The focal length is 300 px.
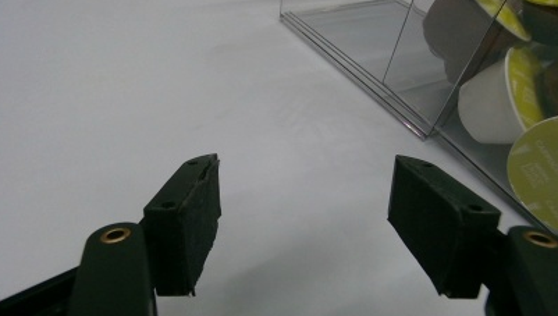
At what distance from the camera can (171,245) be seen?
0.065 m

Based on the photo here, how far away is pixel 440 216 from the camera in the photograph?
7.5 cm

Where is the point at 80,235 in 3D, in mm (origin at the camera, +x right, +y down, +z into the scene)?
(-88, 35, 131)

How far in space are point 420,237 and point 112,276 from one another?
76mm

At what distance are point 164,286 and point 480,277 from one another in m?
0.074

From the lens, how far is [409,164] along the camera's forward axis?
0.305 feet

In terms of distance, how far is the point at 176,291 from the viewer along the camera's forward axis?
6.8 centimetres

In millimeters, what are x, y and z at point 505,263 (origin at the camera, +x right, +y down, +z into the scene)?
(48, 22, 64)

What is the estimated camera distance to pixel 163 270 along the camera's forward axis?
0.218 ft

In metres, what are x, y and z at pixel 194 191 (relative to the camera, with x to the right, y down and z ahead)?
(-0.021, 0.008, 0.073)

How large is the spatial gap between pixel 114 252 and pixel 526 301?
0.245 ft

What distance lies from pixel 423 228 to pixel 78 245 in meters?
0.136

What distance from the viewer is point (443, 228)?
74 mm

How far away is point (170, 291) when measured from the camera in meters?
0.067

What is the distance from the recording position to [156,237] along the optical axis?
0.065 m

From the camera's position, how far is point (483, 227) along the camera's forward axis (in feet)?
0.223

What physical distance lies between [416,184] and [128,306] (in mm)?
76
